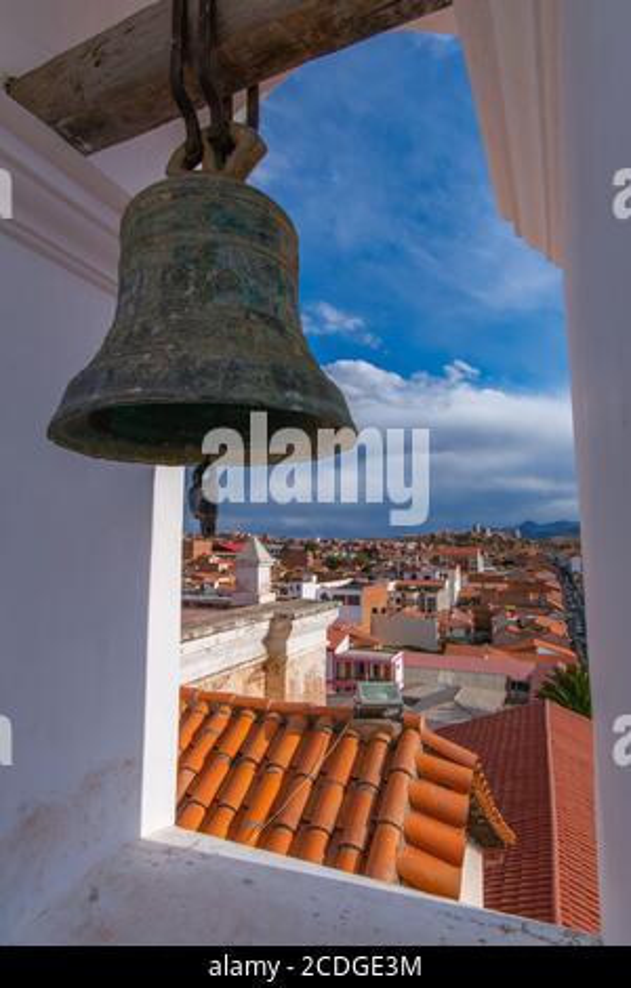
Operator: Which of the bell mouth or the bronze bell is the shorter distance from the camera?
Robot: the bronze bell
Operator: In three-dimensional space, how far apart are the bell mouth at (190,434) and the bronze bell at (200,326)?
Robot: 1.3 feet
